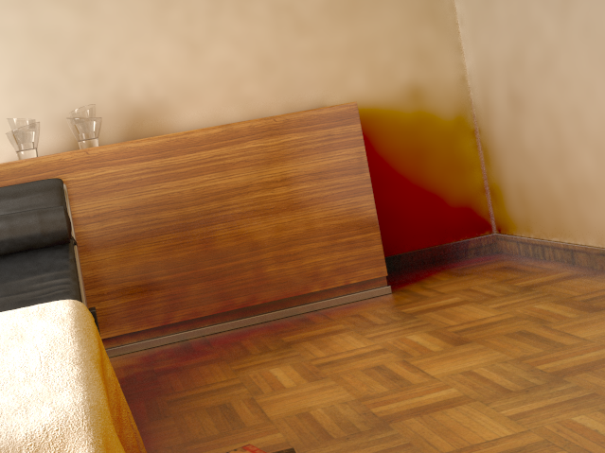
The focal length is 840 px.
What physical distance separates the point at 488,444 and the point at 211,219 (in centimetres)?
190

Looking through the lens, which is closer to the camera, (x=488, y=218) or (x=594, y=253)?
(x=594, y=253)

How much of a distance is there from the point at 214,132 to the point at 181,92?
0.50 metres

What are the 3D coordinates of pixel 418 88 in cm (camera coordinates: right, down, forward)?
(60, -72, 435)

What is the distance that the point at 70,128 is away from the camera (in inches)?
143

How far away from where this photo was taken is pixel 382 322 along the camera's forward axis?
340 centimetres

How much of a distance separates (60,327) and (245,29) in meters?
2.61

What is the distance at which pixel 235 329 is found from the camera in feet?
12.2

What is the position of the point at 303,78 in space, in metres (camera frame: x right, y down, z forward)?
(0.01, -0.75, 4.19)

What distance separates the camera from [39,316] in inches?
72.7

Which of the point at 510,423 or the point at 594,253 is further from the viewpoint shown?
the point at 594,253

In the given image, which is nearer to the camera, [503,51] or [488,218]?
[503,51]

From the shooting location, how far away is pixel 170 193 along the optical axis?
3610 millimetres

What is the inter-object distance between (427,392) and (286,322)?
4.25 ft

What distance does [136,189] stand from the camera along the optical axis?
357 centimetres

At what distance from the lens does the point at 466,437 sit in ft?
6.93

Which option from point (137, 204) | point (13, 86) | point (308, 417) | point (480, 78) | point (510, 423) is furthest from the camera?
point (480, 78)

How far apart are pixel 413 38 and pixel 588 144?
1175 millimetres

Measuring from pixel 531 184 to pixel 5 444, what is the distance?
309 cm

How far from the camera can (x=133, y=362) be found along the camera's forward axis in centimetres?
343

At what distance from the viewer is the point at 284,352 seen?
3.19 m

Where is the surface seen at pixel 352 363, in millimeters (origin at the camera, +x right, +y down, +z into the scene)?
(167, 461, 2897)

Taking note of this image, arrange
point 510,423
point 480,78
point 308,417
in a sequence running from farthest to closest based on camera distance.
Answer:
point 480,78 → point 308,417 → point 510,423
